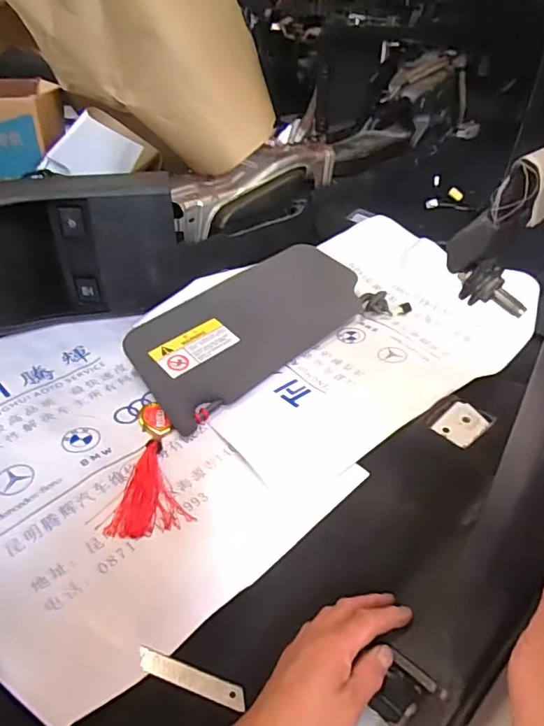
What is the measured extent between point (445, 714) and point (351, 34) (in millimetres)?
1053

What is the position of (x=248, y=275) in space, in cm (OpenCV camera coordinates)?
(-3.8, -14.4, 85.2)

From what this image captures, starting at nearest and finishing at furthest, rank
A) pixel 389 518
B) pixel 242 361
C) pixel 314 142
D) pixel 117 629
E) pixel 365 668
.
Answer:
pixel 365 668 → pixel 117 629 → pixel 389 518 → pixel 242 361 → pixel 314 142

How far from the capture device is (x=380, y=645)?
0.432 metres

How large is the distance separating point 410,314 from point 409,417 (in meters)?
0.278

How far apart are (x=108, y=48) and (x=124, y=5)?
6.9cm

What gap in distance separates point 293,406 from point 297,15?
75.6cm

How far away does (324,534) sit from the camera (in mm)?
561

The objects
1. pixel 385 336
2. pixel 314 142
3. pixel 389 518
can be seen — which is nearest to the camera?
pixel 389 518

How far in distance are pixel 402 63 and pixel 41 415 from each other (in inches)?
50.25

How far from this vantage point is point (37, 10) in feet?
2.674

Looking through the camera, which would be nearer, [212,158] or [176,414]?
[176,414]

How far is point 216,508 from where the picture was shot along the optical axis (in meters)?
0.592

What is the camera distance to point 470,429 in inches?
24.97

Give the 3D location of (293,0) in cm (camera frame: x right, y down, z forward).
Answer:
(3.9, -66.4, 95.3)

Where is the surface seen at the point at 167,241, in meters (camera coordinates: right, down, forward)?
(-0.163, -0.189, 0.812)

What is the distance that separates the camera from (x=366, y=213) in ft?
3.606

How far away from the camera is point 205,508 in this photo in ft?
1.940

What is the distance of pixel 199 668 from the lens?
1.531 ft

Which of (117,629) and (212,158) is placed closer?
(117,629)

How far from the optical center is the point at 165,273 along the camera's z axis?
82.3cm

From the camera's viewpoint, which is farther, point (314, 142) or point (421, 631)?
point (314, 142)

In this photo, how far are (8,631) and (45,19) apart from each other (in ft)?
2.847
